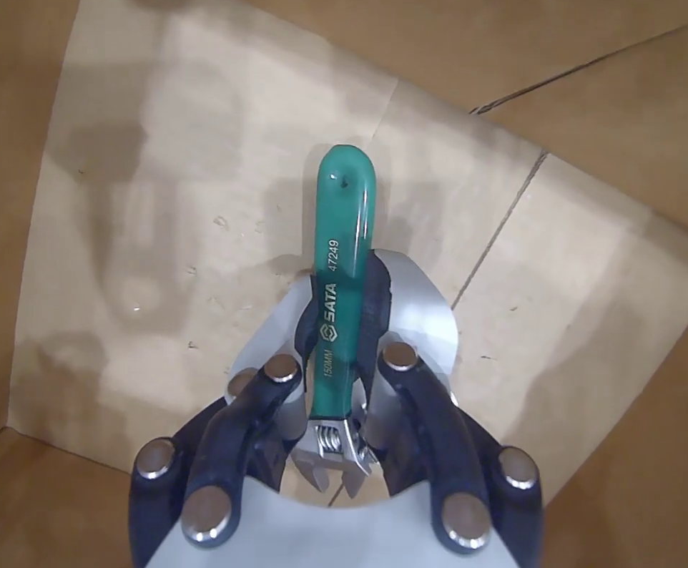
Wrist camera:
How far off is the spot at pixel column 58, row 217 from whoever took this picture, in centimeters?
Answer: ~13.6 centimeters
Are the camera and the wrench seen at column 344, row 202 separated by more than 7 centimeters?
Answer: Yep
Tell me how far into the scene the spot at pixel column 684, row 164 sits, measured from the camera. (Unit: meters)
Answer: ~0.080 meters
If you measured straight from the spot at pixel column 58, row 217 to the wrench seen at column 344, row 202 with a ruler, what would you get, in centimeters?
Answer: ~11.8 centimeters
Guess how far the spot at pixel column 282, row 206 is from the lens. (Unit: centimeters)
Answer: ~13.5 centimeters
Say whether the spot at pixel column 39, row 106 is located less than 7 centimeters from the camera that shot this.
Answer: Nope
